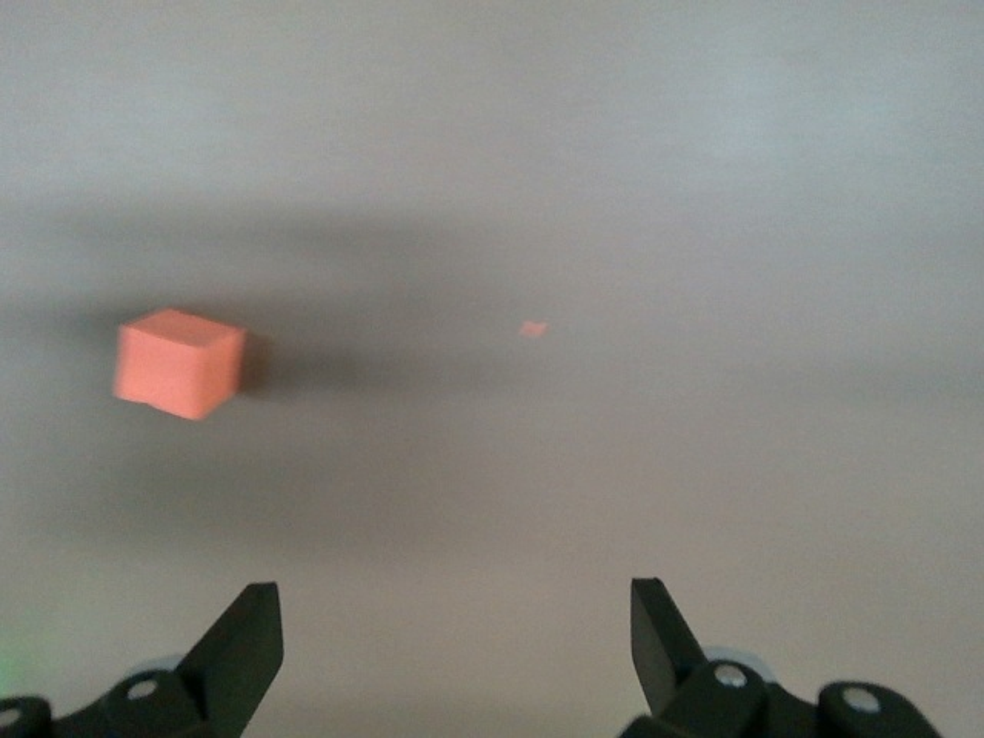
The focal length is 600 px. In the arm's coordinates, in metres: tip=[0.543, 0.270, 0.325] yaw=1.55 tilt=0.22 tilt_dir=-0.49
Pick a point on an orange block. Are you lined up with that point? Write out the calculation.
Orange block: pixel (179, 360)
Spot straight below the gripper: (517, 324)
Gap right in the picture ≈ -0.236 m
Gap up in the picture ≈ -0.011 m
Picture right, in the arm's axes = (cos(yaw), sin(yaw)) = (cos(1.55), sin(1.55)) = (0.021, 1.000)
Picture up, in the arm's axes = (-sin(yaw), cos(yaw)) = (-1.000, 0.021)
Move = gap right × picture right + gap up × picture up = -0.236 × (0.021, 1.000) + (-0.011) × (-1.000, 0.021) = (0.006, -0.236) m
Target = tip + move = (0.543, 0.270) + (0.006, -0.236) = (0.549, 0.034) m
Distance to move = √(0.006² + (-0.236)²) = 0.236 m
Lined up (within 0.02 m)? 0.236 ≥ 0.02, so no
